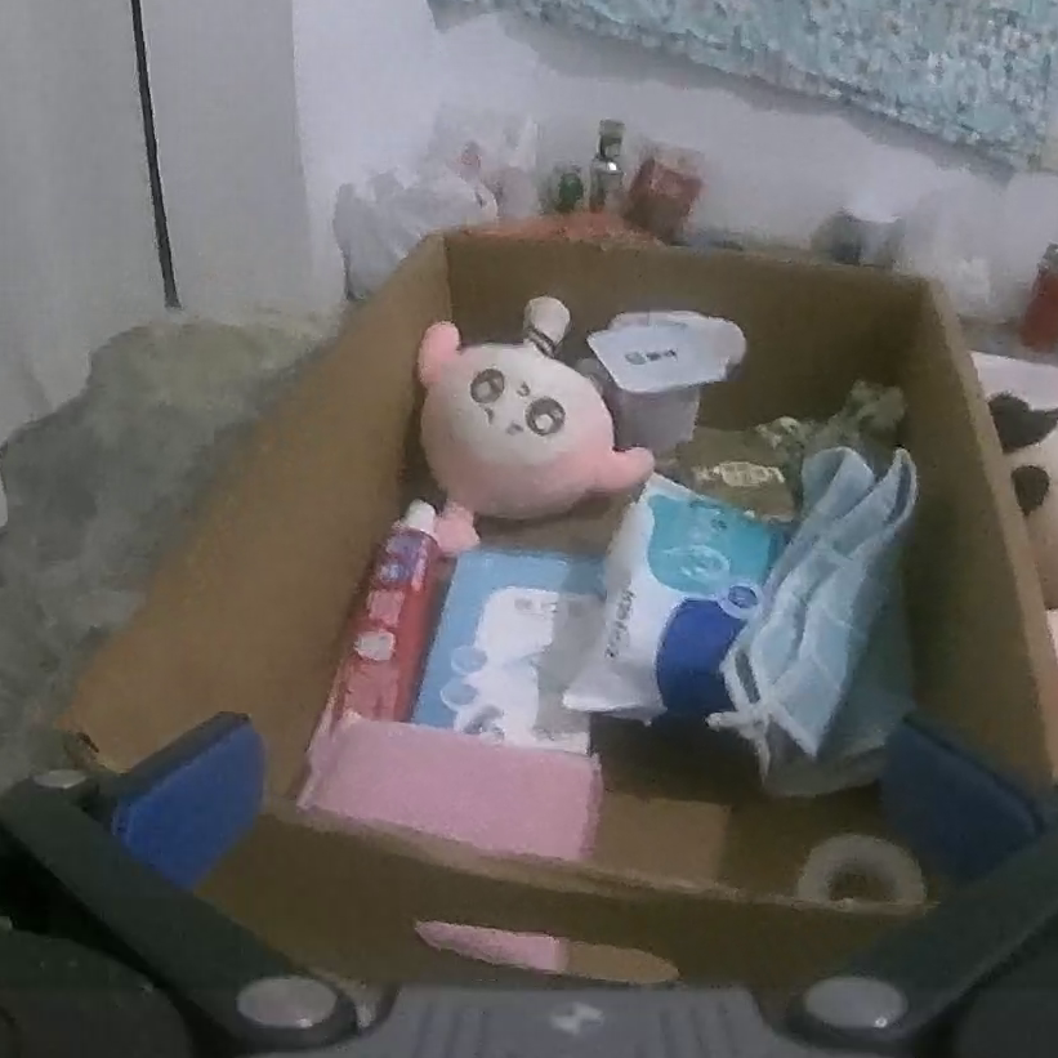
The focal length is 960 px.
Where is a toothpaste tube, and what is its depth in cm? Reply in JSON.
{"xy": [392, 599], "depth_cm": 42.9}
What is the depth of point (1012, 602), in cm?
30.1
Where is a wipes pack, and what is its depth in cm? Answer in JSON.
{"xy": [682, 599], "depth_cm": 39.8}
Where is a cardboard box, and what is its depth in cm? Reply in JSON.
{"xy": [275, 565], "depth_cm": 36.2}
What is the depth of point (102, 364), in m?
1.40
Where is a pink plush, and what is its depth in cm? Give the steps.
Position in the image: (514, 425)
Opposite edges: (488, 344), (551, 515)
Apparent size = √((551 - 488)² + (515 - 344)²) = 182 px
True size ≈ 9.4 cm
Depth = focal length × true size / apparent size = 960 × 9.4 / 182 = 49.6 cm
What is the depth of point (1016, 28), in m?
1.48
